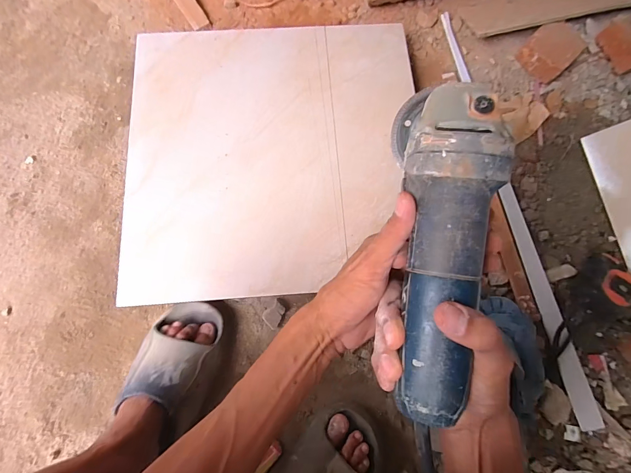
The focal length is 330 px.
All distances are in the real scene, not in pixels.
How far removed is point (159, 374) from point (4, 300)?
33.8 cm

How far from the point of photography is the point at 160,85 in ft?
1.929

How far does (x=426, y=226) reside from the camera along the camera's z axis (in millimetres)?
235

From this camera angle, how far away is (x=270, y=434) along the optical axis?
0.279 m

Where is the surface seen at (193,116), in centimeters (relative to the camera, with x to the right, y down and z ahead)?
(-21.2, -20.9, 57.2)

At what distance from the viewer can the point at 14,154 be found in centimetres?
64.3

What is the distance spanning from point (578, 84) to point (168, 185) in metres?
0.790

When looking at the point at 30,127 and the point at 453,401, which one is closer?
the point at 453,401

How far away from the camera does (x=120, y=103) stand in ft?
2.225

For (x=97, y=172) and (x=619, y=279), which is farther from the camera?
(x=97, y=172)

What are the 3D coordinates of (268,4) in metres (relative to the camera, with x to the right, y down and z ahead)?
(-0.109, -0.537, 0.759)

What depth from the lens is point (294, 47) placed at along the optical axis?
60.8 cm

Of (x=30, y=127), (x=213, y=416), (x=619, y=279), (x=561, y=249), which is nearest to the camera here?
(x=213, y=416)

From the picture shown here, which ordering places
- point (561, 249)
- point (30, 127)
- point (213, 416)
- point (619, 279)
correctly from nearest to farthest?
point (213, 416) → point (619, 279) → point (561, 249) → point (30, 127)

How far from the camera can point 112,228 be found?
1.967 ft

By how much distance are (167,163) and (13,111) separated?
0.428 m

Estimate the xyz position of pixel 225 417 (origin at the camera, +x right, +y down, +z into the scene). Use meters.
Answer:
(-0.073, 0.147, 0.267)

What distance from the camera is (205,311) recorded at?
1.778 feet

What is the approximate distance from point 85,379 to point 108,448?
0.200 meters

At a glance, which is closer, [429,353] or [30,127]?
[429,353]

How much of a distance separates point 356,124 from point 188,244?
1.133 ft

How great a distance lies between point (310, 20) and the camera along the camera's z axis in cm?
74.7

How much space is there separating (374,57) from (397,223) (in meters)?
0.486
